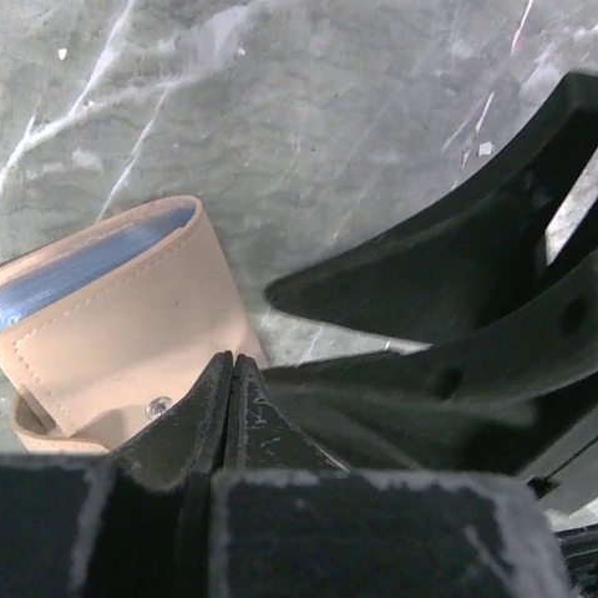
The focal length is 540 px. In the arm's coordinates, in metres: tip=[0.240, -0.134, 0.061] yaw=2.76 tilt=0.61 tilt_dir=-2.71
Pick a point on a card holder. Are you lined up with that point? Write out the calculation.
Card holder: pixel (104, 317)
Spot straight below the gripper: (184, 299)
Gap right in the image ≈ -0.028 m
Gap up in the image ≈ 0.000 m
Image right, in the arm's axes = (cos(yaw), sin(yaw)) = (cos(2.76), sin(2.76)) = (-0.928, 0.372)
Image up, in the arm's axes = (-sin(yaw), cos(yaw)) = (-0.372, -0.928)
Move = gap right · image right + gap up · image up = -0.028 · (-0.928, 0.372) + 0.000 · (-0.372, -0.928) = (0.026, -0.010) m
New position = tip + move = (0.240, -0.134) + (0.026, -0.010) = (0.266, -0.144) m
Length of the move = √(0.026² + (-0.010)²) = 0.028 m
Lined up (within 0.02 m)? 0.028 ≥ 0.02, so no
